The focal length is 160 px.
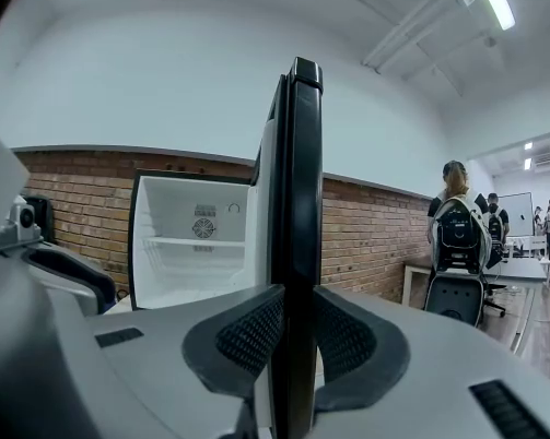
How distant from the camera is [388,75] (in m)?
1.237

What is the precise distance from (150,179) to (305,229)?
0.574 meters

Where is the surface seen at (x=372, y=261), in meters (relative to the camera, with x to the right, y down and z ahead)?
(0.778, 0.357, 1.187)

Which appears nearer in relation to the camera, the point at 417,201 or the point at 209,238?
the point at 209,238

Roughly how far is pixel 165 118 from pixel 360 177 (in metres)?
1.278

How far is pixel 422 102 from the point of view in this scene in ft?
4.618

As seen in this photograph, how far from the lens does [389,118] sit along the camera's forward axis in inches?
46.48

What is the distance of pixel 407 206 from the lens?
133.8 centimetres

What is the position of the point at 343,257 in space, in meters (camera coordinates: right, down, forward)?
(0.491, 0.281, 1.120)

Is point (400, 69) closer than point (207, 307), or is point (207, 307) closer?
point (207, 307)

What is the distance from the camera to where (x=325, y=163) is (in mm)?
982

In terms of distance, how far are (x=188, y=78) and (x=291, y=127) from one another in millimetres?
1149

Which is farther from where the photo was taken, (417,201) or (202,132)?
(417,201)

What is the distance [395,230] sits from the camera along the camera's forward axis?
127.3 centimetres

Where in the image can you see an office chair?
(495,300)

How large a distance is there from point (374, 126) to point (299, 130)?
4.869ft

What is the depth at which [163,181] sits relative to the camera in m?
0.489

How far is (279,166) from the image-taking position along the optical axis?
0.116 m
